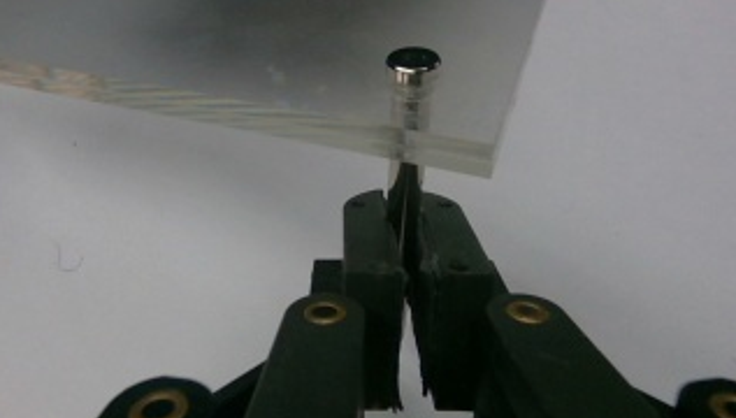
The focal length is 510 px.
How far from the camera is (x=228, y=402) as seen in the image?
60 mm

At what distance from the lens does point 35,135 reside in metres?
0.197

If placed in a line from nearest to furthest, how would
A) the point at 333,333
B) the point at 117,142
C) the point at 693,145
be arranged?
the point at 333,333
the point at 693,145
the point at 117,142

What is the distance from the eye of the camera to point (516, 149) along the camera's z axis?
0.168 m

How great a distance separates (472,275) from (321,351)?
0.026m

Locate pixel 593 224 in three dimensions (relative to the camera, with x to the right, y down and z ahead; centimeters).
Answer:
(6.6, 0.4, 14.9)

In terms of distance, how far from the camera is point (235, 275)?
15.1cm

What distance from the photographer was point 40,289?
155mm

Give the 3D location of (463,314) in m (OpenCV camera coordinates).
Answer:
(0.014, 0.016, 0.075)

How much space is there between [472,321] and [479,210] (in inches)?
3.31

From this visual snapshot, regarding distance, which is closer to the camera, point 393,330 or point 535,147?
point 393,330

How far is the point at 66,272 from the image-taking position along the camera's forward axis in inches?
6.21

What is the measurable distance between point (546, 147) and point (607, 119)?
0.024 m

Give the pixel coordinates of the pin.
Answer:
(412,98)

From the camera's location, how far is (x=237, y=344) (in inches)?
5.46

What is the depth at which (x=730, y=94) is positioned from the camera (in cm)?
17.2

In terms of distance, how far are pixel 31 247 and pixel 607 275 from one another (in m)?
0.180

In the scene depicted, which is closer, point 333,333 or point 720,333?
point 333,333
